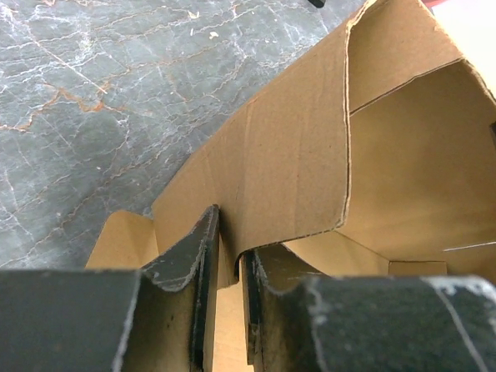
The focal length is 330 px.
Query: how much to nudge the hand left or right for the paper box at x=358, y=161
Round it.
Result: 9cm right
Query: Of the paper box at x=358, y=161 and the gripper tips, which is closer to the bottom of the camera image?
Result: the gripper tips
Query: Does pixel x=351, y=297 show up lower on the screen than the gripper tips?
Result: yes
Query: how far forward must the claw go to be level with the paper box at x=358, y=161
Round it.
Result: 7cm
